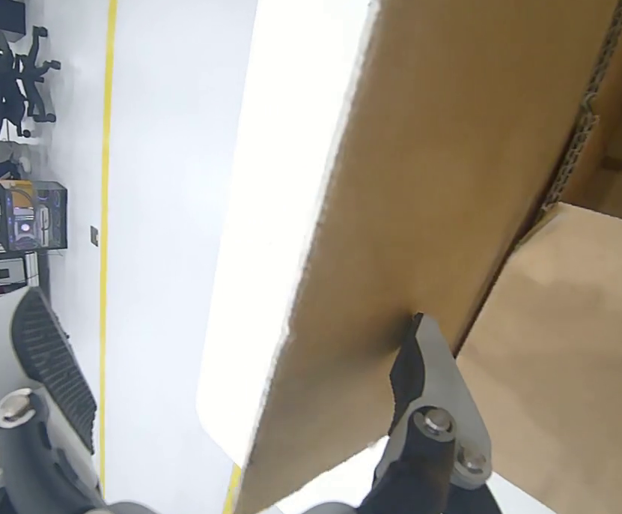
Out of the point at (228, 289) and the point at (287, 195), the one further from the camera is the point at (228, 289).
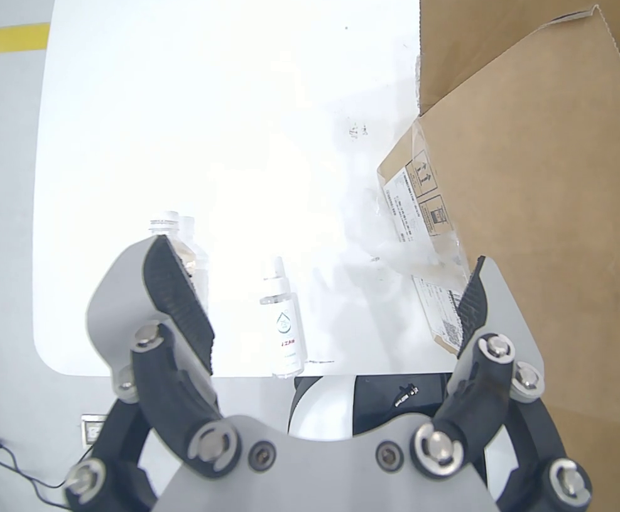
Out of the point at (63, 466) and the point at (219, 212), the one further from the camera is the point at (63, 466).
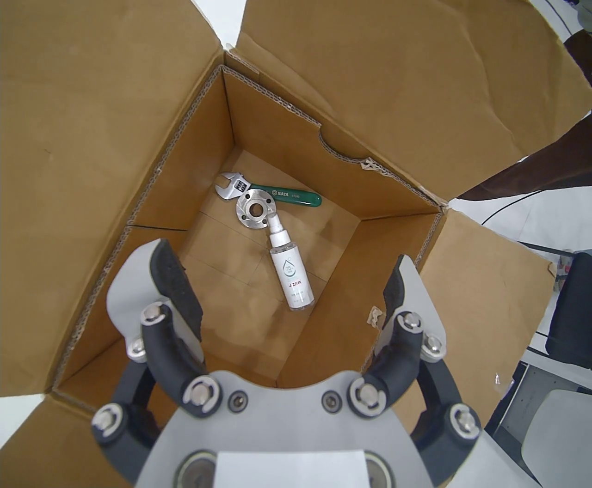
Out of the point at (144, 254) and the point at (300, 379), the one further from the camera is the point at (300, 379).
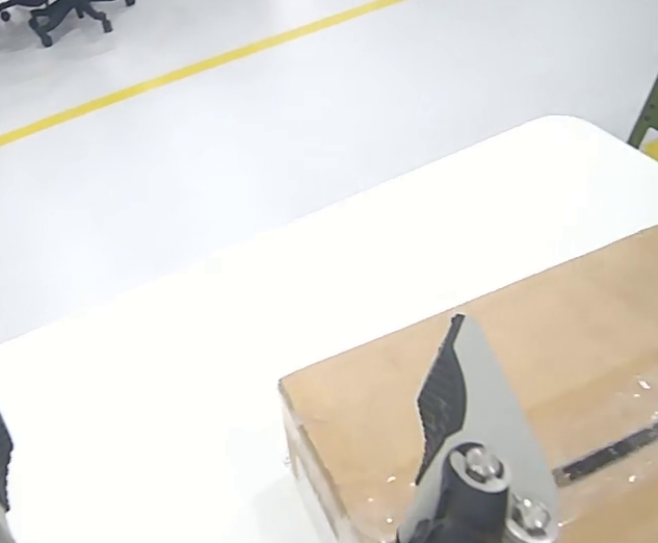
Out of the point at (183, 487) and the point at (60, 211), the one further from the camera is the point at (60, 211).
